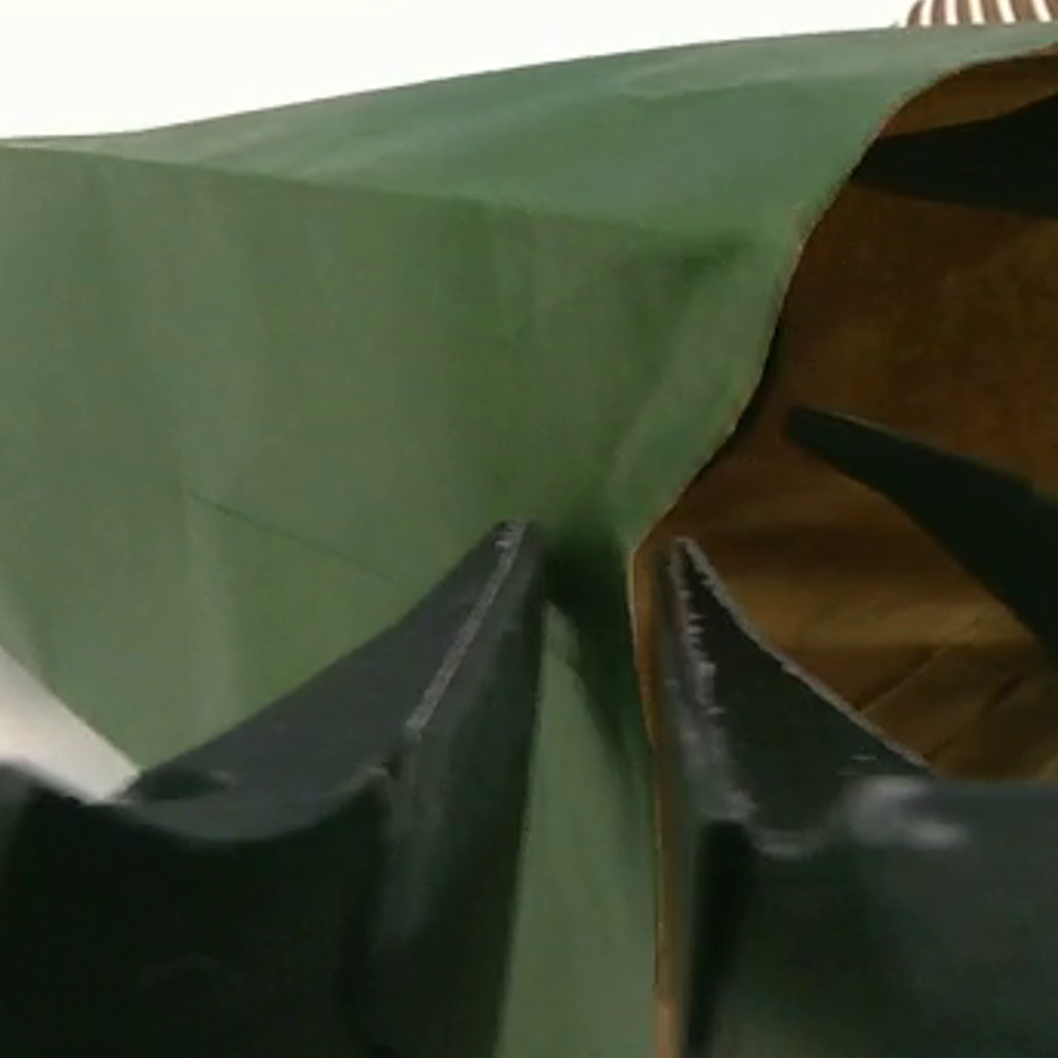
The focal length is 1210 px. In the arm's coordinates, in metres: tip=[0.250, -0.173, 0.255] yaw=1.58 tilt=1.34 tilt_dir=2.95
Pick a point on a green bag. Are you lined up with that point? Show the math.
Green bag: pixel (226, 373)
Spot straight below the gripper: (51, 732)
Gap right in the picture ≈ -0.031 m, ignoring height (the point only appears right of the landing spot because of the viewpoint)
Gap up in the picture ≈ 0.033 m
Picture right, in the arm's axes = (cos(yaw), sin(yaw)) = (cos(1.58), sin(1.58)) = (-0.009, 1.000)
Picture up, in the arm's axes = (-sin(yaw), cos(yaw)) = (-1.000, -0.009)
Move = gap right * picture right + gap up * picture up = -0.031 * (-0.009, 1.000) + 0.033 * (-1.000, -0.009) = (-0.033, -0.031) m
Goal = tip + move = (0.250, -0.173) + (-0.033, -0.031) = (0.217, -0.204) m
Distance to move = sqrt((-0.033)^2 + (-0.031)^2) = 0.045 m
Lined up (within 0.02 m)? 0.045 >= 0.02, so no
